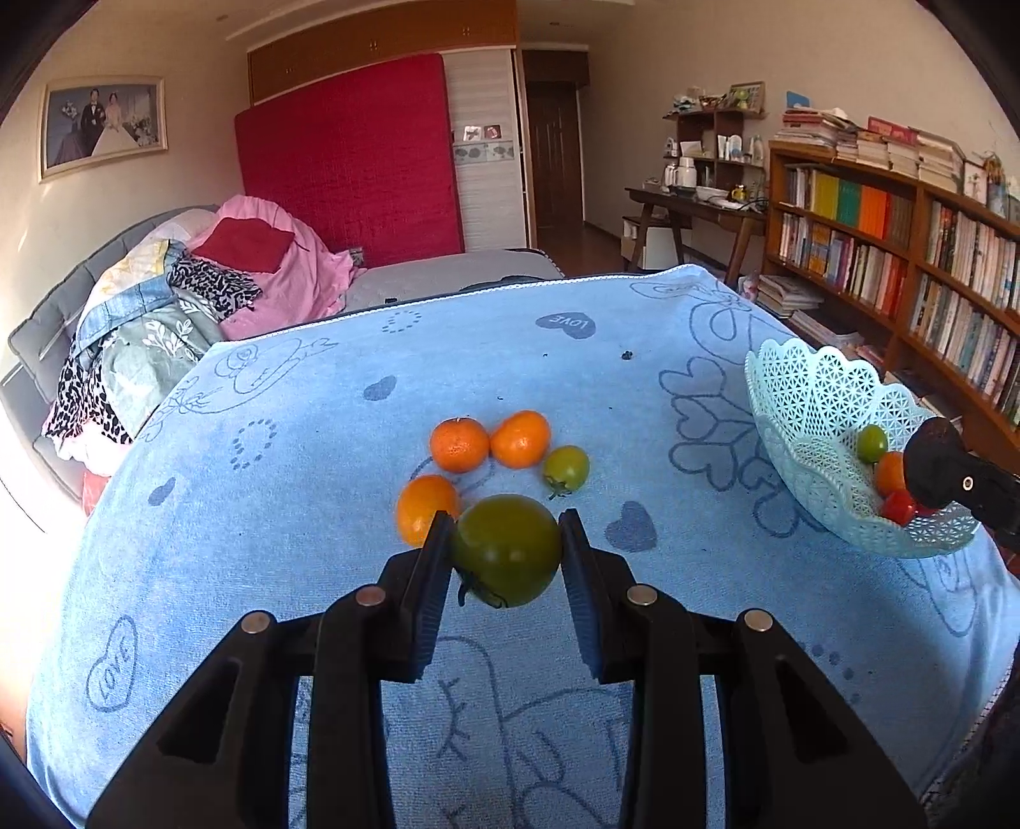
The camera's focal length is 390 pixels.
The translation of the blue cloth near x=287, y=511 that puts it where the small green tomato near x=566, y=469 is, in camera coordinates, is 18 centimeters right, 3 centimeters up and 1 centimeter back.
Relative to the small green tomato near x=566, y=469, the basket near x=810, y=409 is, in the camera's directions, 21 centimeters right, 4 centimeters up and 2 centimeters forward.
